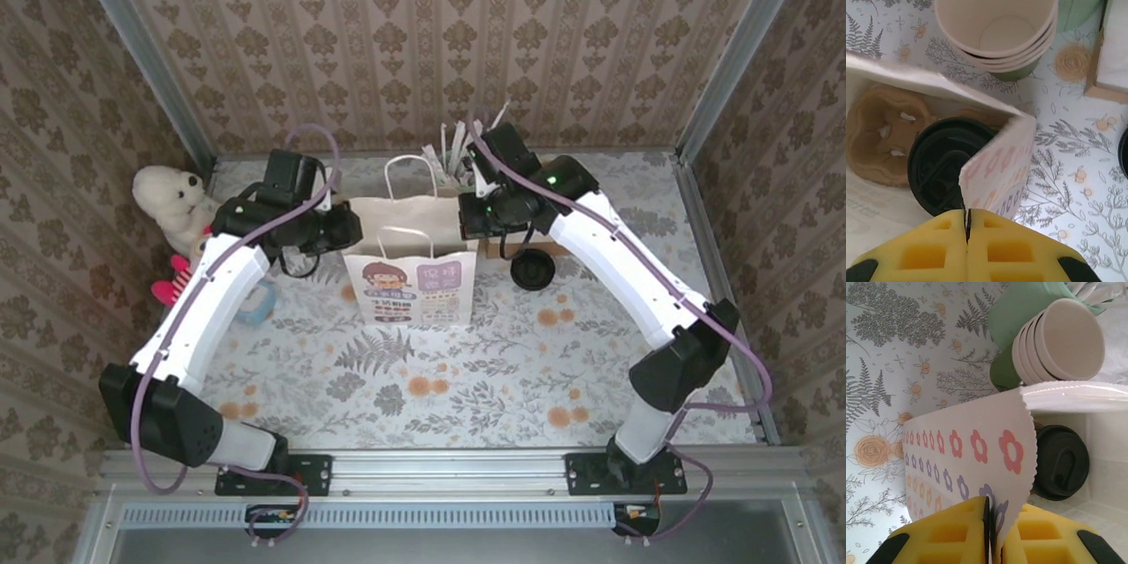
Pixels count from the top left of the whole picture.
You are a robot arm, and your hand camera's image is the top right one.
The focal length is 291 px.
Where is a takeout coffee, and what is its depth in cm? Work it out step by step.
Pixel: (944, 162)
Opposite edges: (923, 207), (964, 117)
Size in the image = √((964 − 923)² + (207 − 117)²) = 99 px
True size ≈ 7.7 cm
Distance from the camera = focal length × true size ÷ size in the image = 291 × 7.7 ÷ 99 = 22.6 cm
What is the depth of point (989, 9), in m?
0.283
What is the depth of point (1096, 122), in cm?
32.4
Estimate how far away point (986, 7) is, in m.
0.277
